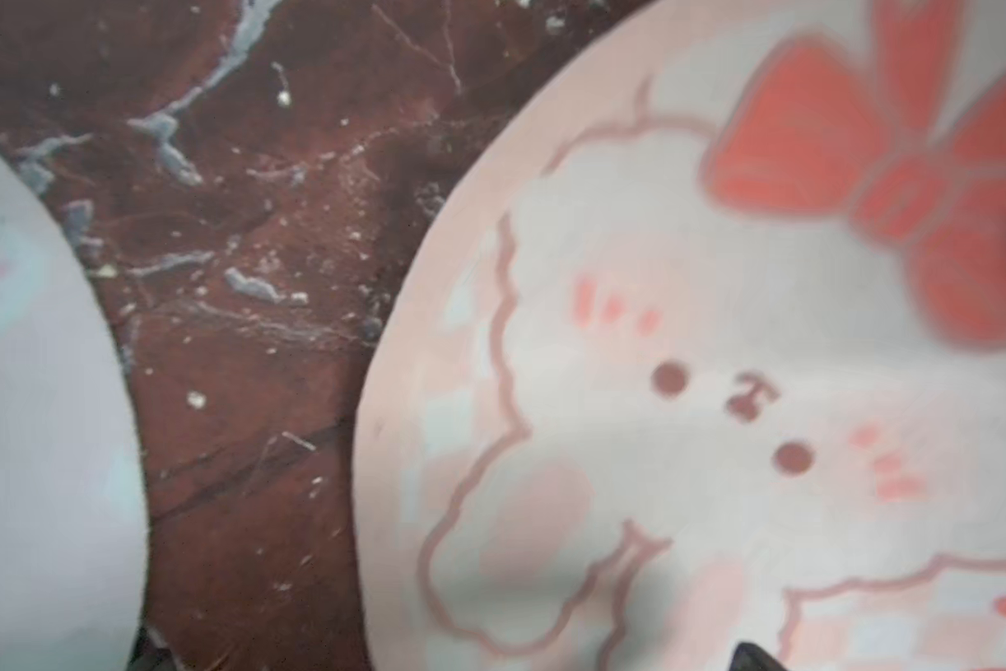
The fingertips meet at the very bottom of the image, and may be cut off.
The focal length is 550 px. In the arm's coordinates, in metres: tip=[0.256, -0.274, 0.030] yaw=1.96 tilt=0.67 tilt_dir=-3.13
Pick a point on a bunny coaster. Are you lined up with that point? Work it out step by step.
Bunny coaster: pixel (735, 410)
Spot straight below the gripper: (435, 646)
Error right in the image ≈ 0.047 m
Error up in the image ≈ 0.041 m
Image right, in the arm's axes = (cos(yaw), sin(yaw)) = (cos(1.96), sin(1.96)) = (-0.379, 0.925)
Image up, in the arm's axes = (-sin(yaw), cos(yaw)) = (-0.925, -0.379)
Move = error right × image right + error up × image up = 0.047 × (-0.379, 0.925) + 0.041 × (-0.925, -0.379) = (-0.056, 0.028) m
New position = tip + move = (0.256, -0.274) + (-0.056, 0.028) = (0.200, -0.246) m
Length of the move = √((-0.056)² + 0.028²) = 0.063 m
Lined up (within 0.02 m)? 0.063 ≥ 0.02, so no
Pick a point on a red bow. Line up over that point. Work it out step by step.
Red bow: pixel (828, 146)
Spot straight below the gripper: (435, 646)
Error right in the image ≈ 0.044 m
Error up in the image ≈ 0.076 m
Image right, in the arm's axes = (cos(yaw), sin(yaw)) = (cos(1.96), sin(1.96)) = (-0.379, 0.925)
Image up, in the arm's axes = (-sin(yaw), cos(yaw)) = (-0.925, -0.379)
Move = error right × image right + error up × image up = 0.044 × (-0.379, 0.925) + 0.076 × (-0.925, -0.379) = (-0.087, 0.012) m
New position = tip + move = (0.256, -0.274) + (-0.087, 0.012) = (0.169, -0.262) m
Length of the move = √((-0.087)² + 0.012²) = 0.088 m
Lined up to begin with (within 0.02 m)? 0.088 ≥ 0.02, so no
